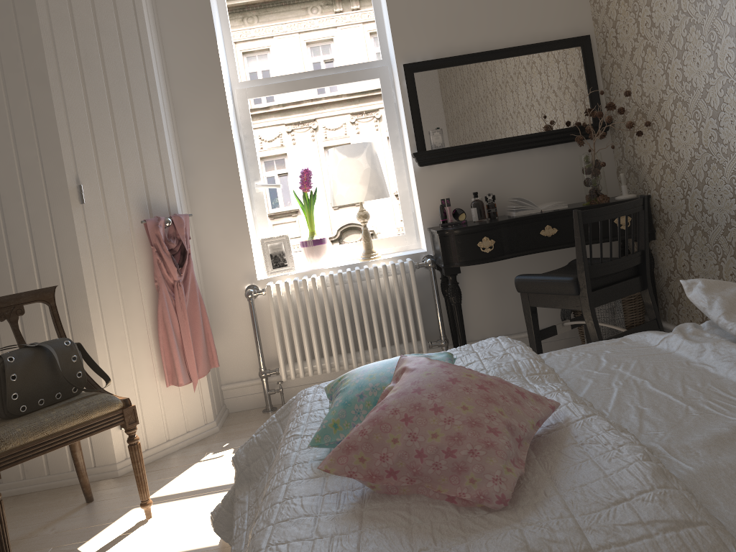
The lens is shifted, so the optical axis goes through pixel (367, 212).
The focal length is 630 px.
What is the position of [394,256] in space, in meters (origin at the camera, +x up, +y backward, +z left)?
(-0.25, -3.56, -0.15)

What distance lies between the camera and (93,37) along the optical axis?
2960 mm

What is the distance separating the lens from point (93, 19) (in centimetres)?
297

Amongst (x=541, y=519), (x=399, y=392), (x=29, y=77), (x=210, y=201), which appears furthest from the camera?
(x=210, y=201)

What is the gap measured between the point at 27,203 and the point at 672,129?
9.57 ft

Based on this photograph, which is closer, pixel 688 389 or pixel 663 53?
pixel 688 389

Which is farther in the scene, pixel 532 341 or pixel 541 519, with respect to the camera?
pixel 532 341

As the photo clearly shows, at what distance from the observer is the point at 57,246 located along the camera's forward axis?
111 inches

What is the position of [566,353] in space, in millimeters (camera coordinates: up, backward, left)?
(-424, -1895, -594)

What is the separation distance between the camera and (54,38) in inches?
111

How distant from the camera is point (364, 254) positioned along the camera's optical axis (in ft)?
11.7

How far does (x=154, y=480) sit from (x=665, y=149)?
9.00 feet

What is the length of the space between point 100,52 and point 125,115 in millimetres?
310

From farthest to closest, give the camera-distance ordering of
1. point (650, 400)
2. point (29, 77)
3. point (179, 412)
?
point (179, 412) > point (29, 77) > point (650, 400)

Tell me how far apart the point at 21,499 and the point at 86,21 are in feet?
7.03

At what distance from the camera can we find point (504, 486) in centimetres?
102

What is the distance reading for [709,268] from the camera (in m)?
2.80

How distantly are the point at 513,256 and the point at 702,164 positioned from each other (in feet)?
3.06

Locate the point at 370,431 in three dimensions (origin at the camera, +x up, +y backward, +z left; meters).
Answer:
(-0.40, -1.17, 0.00)

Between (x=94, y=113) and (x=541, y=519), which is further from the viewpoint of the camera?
(x=94, y=113)

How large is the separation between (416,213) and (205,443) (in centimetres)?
168

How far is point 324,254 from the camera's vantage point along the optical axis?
11.7ft

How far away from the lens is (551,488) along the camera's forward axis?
104 cm
